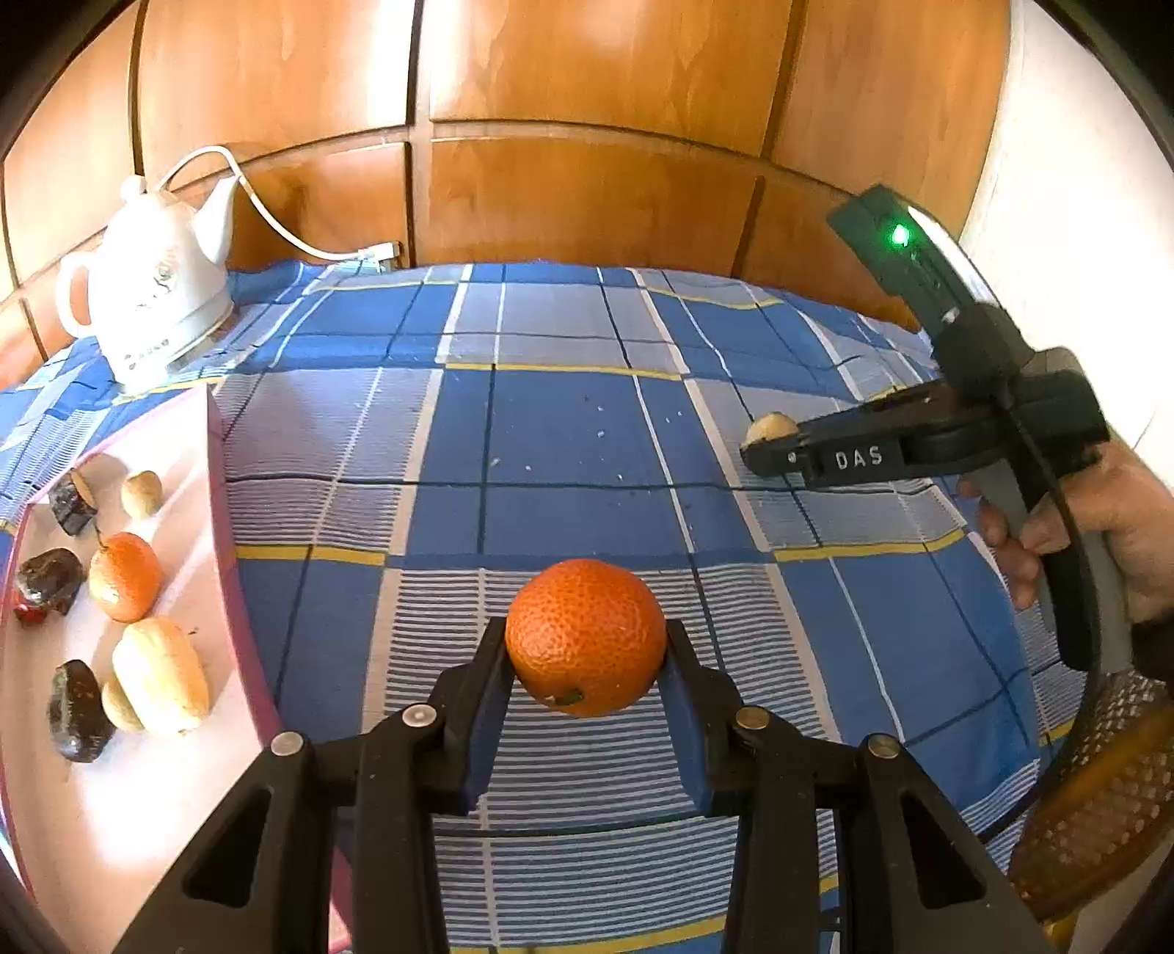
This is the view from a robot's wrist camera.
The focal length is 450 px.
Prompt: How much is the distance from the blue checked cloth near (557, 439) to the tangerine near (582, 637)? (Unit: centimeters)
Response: roughly 16.7 cm

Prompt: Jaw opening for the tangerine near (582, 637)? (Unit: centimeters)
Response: My estimate is 3.8 cm.

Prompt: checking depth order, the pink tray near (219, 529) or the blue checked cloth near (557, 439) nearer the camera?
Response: The closer one is the pink tray.

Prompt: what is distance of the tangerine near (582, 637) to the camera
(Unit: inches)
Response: Maybe 3.8 in.

